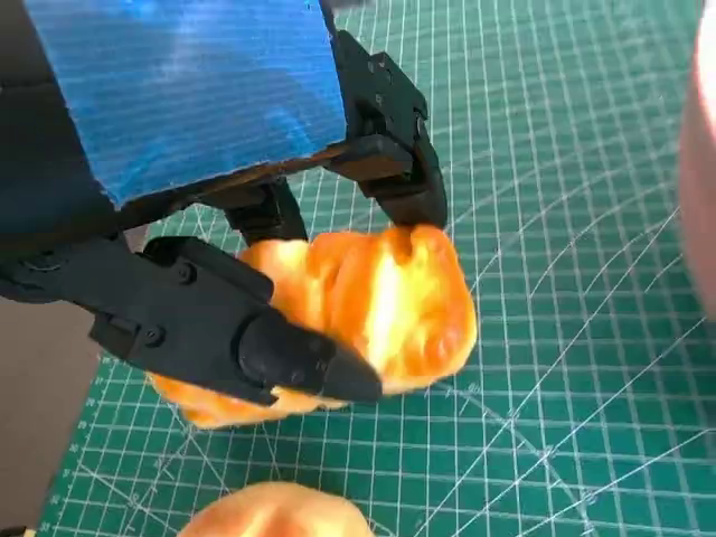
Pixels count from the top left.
- By how much does the camera's distance to point (26, 401) exceed its distance to the long bread loaf at pixel (369, 314)? Tell me briefly.
- Around 8 centimeters deeper.
- As seen in the photo, which lies farther from the camera: point (416, 361) or point (38, 123)? Tell me briefly.
- Probably point (416, 361).
- Depth to point (585, 481), please. Tell me briefly.
- 14 centimeters.
- Give the depth of point (648, 84) relative to the camera. Tell me briefly.
- Estimated at 22 centimeters.
- what depth is point (577, 305) at
Tell me briefly.
- 17 centimeters, roughly.
